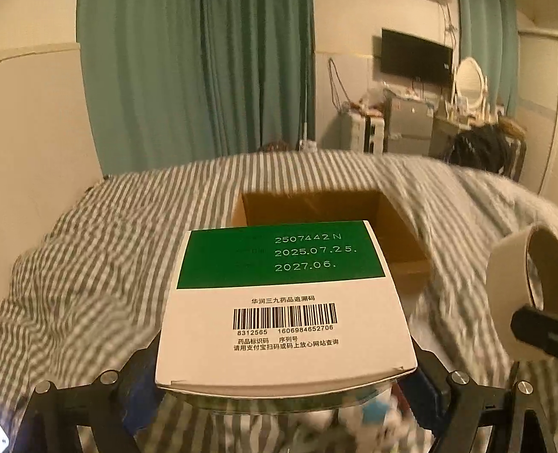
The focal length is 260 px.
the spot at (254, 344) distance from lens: 80 mm
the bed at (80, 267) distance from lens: 351 mm
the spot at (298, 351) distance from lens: 79 mm
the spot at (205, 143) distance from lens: 2073 mm
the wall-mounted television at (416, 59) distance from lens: 1767 mm
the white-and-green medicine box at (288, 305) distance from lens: 90 mm
